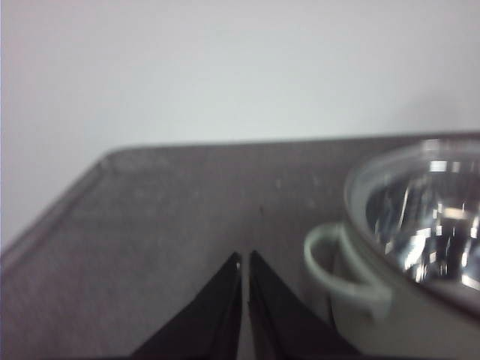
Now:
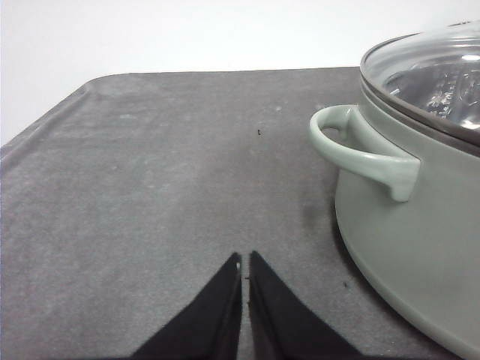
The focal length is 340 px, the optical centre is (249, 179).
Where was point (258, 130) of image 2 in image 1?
[260, 208]
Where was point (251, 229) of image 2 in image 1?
hidden
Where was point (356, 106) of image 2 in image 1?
[343, 225]
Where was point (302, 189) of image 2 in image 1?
[302, 273]
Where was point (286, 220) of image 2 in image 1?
hidden
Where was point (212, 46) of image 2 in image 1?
[218, 122]
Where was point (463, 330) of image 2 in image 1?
out of view
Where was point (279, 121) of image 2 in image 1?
[280, 198]
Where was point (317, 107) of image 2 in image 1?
[314, 183]
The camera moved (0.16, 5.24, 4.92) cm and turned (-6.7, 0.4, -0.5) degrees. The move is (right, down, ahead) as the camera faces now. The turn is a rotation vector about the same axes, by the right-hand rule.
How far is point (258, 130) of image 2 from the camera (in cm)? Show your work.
Same point in image 1: (260, 208)
Lens distortion: small
Without the rotation = (260, 208) rotated by (6.7, -0.4, 0.5) degrees = (258, 168)
Disparity in y = 168 - 130 = 38 px
Pixels from centre = 168 - 179 = -11 px
Depth = (focal length * move down - pixels from centre * move ahead) / disparity = (340 * 5.24 - (-11) * 4.92) / 38 = (1781.6 - (-54.12)) / 38 = 1835.72 / 38 = 48.3 cm
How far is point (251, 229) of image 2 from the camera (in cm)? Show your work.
Same point in image 1: hidden, so can't triangulate
Estimated depth: about 31.2 cm
